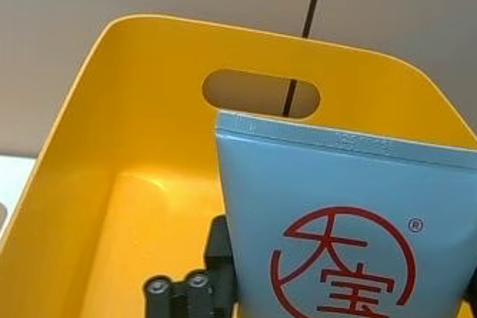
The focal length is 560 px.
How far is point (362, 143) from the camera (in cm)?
14.1
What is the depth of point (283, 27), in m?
0.368
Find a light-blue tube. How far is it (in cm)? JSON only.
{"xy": [359, 230], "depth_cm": 14.6}
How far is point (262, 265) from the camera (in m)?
0.151
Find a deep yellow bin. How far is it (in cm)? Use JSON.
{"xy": [120, 201], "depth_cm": 36.2}
